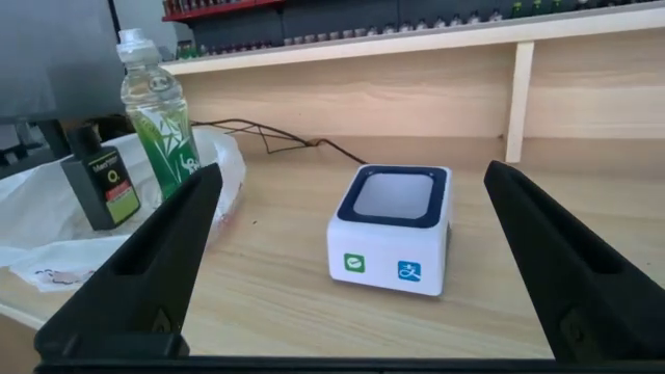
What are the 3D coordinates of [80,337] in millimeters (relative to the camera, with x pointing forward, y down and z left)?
(61, 27, 45)

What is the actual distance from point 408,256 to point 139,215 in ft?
1.30

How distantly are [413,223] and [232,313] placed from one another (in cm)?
17.7

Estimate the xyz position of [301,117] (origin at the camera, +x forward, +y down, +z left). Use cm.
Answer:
(70.8, -14.1, 6.2)

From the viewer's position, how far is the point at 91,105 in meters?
0.70

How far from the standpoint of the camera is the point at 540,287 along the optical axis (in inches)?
3.54

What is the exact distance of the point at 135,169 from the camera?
20.61 inches

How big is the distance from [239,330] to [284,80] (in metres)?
0.52

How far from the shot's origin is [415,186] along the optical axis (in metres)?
0.33

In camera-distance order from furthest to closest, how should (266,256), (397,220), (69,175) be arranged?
(69,175) > (266,256) > (397,220)

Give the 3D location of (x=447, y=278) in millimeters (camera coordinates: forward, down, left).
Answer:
(302, 82, -102)

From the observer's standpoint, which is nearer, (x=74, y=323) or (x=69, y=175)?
(x=74, y=323)

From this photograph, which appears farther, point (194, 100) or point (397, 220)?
point (194, 100)

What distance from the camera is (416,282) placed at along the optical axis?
28.0cm

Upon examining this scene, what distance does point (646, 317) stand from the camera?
6.4cm

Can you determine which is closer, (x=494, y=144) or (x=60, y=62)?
(x=494, y=144)

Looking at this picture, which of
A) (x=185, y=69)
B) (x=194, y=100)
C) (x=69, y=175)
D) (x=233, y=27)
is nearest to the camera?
(x=69, y=175)

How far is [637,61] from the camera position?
0.45 m

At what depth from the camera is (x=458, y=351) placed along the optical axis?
24.0 cm

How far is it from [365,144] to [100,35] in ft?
1.83

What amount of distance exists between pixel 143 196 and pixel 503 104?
1.894 ft

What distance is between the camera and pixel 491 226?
0.36 m

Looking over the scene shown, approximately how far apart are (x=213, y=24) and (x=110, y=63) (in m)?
1.84
